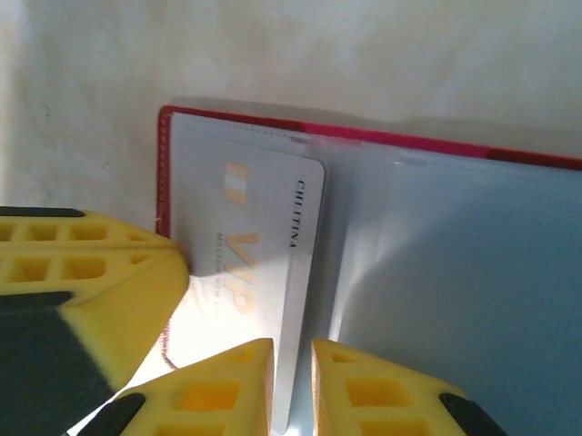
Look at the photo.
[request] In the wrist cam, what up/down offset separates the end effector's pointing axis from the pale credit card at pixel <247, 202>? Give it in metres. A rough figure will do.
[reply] 0.03 metres up
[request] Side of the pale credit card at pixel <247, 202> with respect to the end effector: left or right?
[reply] left
